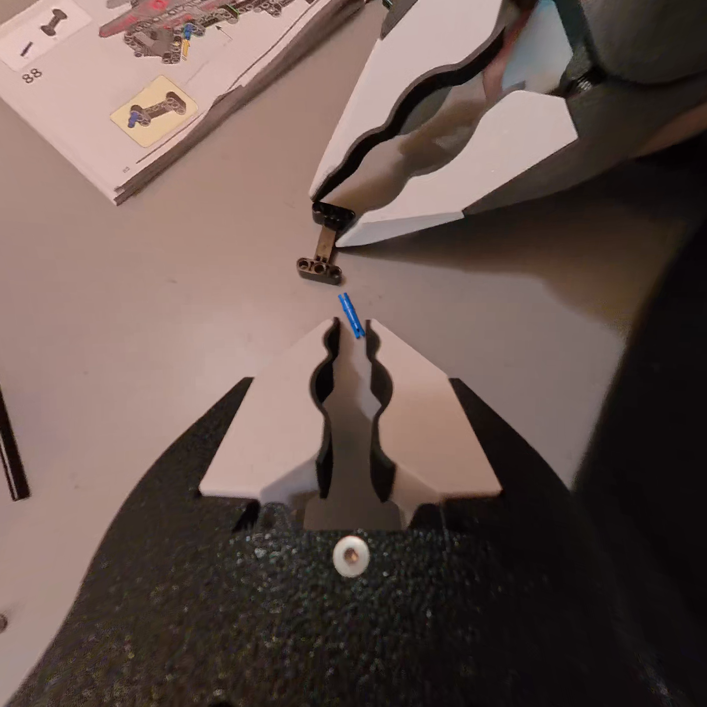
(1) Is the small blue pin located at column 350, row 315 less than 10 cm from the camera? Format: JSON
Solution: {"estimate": false}
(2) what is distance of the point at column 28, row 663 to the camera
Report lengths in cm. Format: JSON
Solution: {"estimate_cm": 12.3}
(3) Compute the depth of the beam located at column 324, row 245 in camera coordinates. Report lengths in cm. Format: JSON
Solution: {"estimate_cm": 15.7}
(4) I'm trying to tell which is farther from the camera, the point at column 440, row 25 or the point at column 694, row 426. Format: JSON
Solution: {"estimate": "point at column 694, row 426"}
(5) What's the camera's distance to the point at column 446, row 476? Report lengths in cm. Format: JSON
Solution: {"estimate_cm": 6.7}
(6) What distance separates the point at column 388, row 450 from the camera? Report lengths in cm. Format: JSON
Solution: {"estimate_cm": 7.2}
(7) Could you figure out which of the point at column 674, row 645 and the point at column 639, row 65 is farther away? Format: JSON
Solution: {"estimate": "point at column 674, row 645"}
